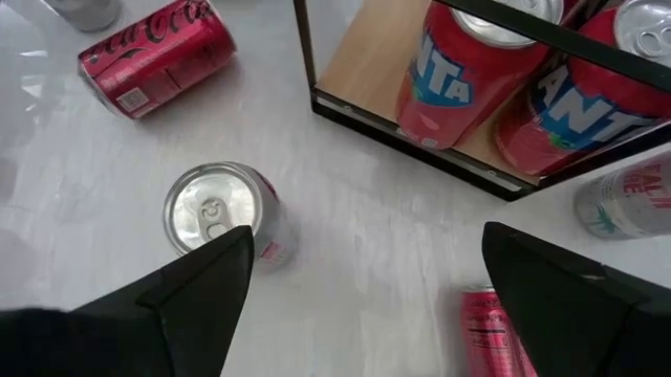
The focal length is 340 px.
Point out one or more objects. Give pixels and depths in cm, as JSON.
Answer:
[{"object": "upright silver can", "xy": [215, 214], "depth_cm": 18.2}]

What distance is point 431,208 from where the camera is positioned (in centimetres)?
30.6

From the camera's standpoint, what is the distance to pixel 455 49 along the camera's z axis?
0.167 m

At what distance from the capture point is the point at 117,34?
27.9 centimetres

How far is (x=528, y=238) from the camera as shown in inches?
3.79

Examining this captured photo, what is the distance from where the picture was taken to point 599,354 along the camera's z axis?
0.067m

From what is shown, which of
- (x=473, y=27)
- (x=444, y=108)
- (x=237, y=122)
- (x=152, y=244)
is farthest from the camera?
(x=237, y=122)

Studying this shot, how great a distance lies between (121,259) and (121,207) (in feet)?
0.153

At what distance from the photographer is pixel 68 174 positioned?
318 millimetres

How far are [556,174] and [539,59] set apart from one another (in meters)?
0.109

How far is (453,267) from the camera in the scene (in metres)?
0.293

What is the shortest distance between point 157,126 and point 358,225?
216mm

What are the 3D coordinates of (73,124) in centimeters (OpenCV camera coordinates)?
(-25.6, -6.4, 33.1)

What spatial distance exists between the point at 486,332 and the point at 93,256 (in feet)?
1.072

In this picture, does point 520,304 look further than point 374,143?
No

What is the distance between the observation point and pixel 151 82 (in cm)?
28.2

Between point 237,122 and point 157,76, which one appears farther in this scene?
point 237,122

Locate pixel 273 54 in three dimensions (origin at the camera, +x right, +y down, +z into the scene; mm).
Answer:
(-64, -138, 349)
